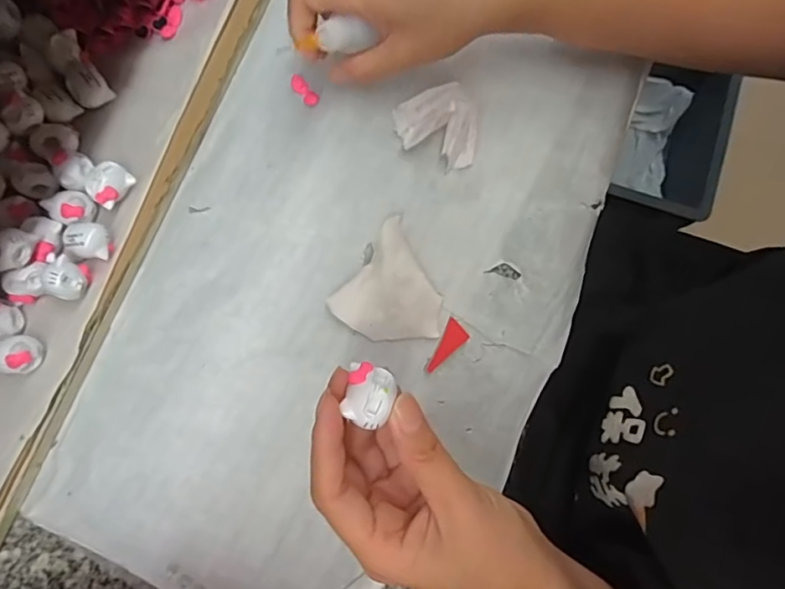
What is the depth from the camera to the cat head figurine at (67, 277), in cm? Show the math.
Edges: (41, 279), (88, 279)
Physical size across the view: about 2.7 cm
Size in the image = 88 - 41 = 47 px
Focal length: about 520 px
Distance from the camera = focal length * physical size / size in the image = 520 * 2.7 / 47 = 29.9 cm
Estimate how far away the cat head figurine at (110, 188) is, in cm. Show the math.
Edges: (122, 166), (94, 201)
Physical size across the view: about 2.7 cm
Size in the image = sqrt((122 - 94)^2 + (201 - 166)^2) = 45 px
Distance from the camera = focal length * physical size / size in the image = 520 * 2.7 / 45 = 31.2 cm
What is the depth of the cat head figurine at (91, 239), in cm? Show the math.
Edges: (62, 241), (113, 241)
Physical size across the view: about 3.0 cm
Size in the image = 113 - 62 = 51 px
Distance from the camera = focal length * physical size / size in the image = 520 * 3.0 / 51 = 30.6 cm
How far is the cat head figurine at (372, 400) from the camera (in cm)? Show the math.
Edges: (382, 367), (359, 427)
Physical size across the view: about 2.7 cm
Size in the image = sqrt((382 - 359)^2 + (427 - 367)^2) = 64 px
Distance from the camera = focal length * physical size / size in the image = 520 * 2.7 / 64 = 21.9 cm
